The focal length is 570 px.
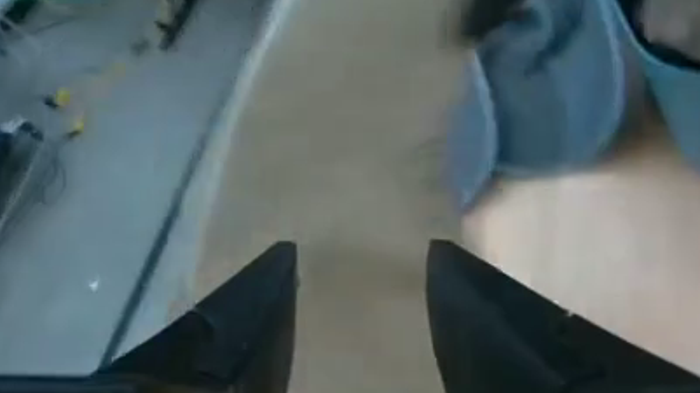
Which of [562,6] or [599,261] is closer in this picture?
[599,261]

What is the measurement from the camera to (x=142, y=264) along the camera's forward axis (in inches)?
83.14

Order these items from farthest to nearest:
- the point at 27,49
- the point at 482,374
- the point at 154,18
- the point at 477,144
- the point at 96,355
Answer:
the point at 27,49
the point at 154,18
the point at 96,355
the point at 477,144
the point at 482,374

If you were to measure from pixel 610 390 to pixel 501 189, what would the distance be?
0.386m

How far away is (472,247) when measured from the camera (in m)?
0.419

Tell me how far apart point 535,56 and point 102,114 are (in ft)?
9.637

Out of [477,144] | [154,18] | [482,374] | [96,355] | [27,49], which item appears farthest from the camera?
[27,49]

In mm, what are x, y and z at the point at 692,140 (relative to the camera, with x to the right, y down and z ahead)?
(200, -33, 343)

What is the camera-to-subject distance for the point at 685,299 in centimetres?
33.5

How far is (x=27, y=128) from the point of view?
3162 mm

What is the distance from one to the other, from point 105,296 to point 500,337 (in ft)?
7.465

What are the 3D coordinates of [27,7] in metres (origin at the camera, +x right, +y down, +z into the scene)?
(-2.631, -1.534, 4.353)

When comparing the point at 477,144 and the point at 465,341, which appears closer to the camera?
the point at 465,341

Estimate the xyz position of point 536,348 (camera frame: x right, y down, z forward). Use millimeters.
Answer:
(22, 18, 69)

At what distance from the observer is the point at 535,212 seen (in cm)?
41.1

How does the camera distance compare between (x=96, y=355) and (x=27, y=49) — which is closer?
(x=96, y=355)

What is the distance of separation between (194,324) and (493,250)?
0.360 meters

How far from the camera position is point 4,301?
7.935 feet

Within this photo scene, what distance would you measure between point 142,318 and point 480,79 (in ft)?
5.872

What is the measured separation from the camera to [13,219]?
2814 millimetres

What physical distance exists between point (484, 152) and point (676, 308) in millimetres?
161

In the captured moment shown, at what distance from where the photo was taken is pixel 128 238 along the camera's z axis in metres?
2.231

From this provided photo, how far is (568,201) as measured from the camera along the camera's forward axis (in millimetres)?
404
